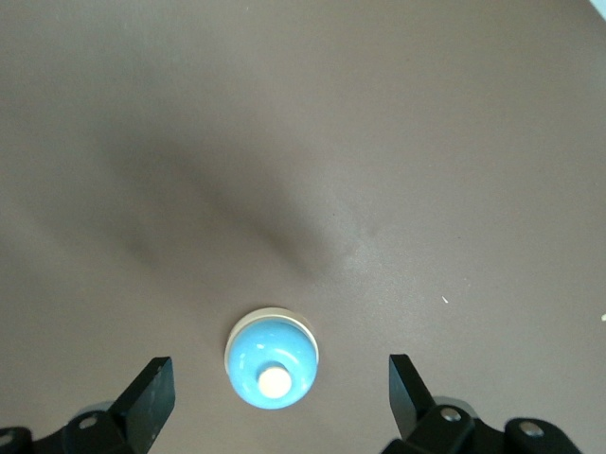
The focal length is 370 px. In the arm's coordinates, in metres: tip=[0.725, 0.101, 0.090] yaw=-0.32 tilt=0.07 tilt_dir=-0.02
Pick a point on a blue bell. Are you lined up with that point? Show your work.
Blue bell: pixel (272, 357)
Where the gripper would land: (279, 301)
Gap right in the image ≈ -0.006 m
Gap up in the image ≈ -0.024 m
Image right, in the arm's axes = (cos(yaw), sin(yaw)) = (cos(-0.32), sin(-0.32)) = (0.949, -0.315)
Image up, in the arm's axes = (-sin(yaw), cos(yaw)) = (0.315, 0.949)
Move = gap right × image right + gap up × image up = -0.006 × (0.949, -0.315) + (-0.024) × (0.315, 0.949) = (-0.013, -0.021) m
Target = tip + move = (0.725, 0.101) + (-0.013, -0.021) = (0.712, 0.080) m
Length of the move = √((-0.013)² + (-0.021)²) = 0.025 m
Lined up (within 0.02 m)? 0.025 ≥ 0.02, so no
